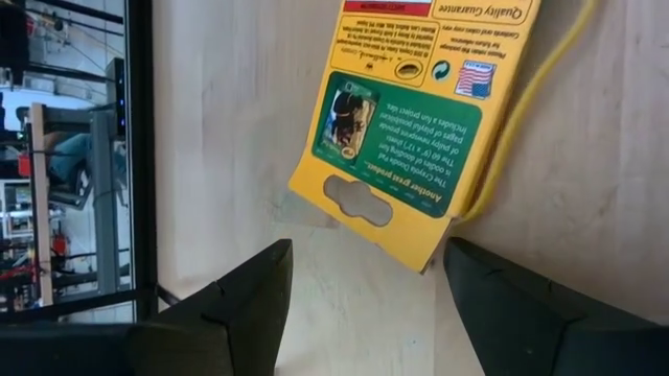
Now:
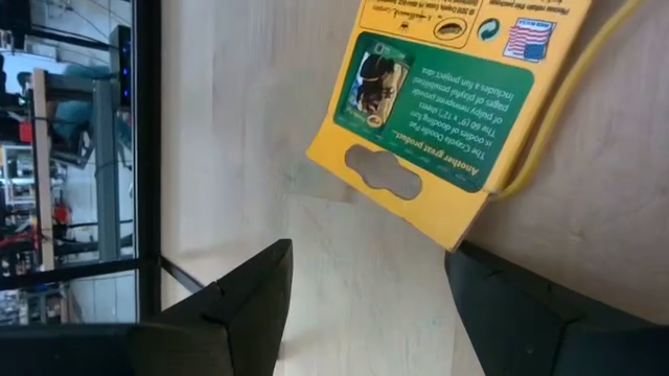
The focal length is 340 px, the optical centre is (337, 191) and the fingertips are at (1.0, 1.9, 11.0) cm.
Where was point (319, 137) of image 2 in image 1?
[299, 168]
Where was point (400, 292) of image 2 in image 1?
[383, 315]
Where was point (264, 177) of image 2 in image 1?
[252, 204]
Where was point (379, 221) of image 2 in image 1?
[359, 246]
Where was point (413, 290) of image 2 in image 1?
[394, 312]
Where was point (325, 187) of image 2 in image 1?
[309, 214]
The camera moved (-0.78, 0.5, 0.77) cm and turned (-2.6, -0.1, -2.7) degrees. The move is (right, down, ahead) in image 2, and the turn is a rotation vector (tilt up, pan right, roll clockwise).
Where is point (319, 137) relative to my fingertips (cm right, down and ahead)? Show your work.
Same point in image 1: (299, 168)
Lens distortion: small
With the camera's turn undone = (299, 168) rotated by (2.6, 0.1, 2.7) degrees = (301, 151)
Disparity in x = 301 − 319 = -18 px
Pixels from centre = 301 − 337 = -36 px
Depth = (focal length × move right − pixels from centre × move ahead) / disparity = (340 × (-0.78) − (-36) × 0.77) / (-18) = (-265.2 − (-27.72)) / (-18) = -237.48 / (-18) = 13.2 cm
Right of the camera = (x − centre x) × depth / focal length = (319 − 337) × 13.2 / 340 = -0.7 cm
Down from the camera = (y − centre y) × depth / focal length = (137 − 191) × 13.2 / 340 = -2.1 cm
Offset = (right, down, depth) − fingertips = (-0.7, -2.1, 13.2) − (1.0, 1.9, 11.0) = (-1.7, -4.0, 2.2) cm
Between the fingers? no
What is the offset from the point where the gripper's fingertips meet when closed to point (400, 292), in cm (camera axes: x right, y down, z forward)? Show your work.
Same point in image 1: (383, 315)
Lens distortion: small
With the camera's turn undone = (383, 315) rotated by (2.6, 0.1, 2.7) degrees = (377, 300)
Disparity in x = 377 − 400 = -23 px
Pixels from centre = 377 − 337 = 40 px
Depth = (focal length × move right − pixels from centre × move ahead) / disparity = (340 × (-0.78) − 40 × 0.77) / (-23) = (-265.2 − 30.8) / (-23) = -296 / (-23) = 12.9 cm
Right of the camera = (x − centre x) × depth / focal length = (400 − 337) × 12.9 / 340 = 2.4 cm
Down from the camera = (y − centre y) × depth / focal length = (292 − 191) × 12.9 / 340 = 3.8 cm
Offset = (right, down, depth) − fingertips = (2.4, 3.8, 12.9) − (1.0, 1.9, 11.0) = (1.4, 1.9, 1.9) cm
Between the fingers? no
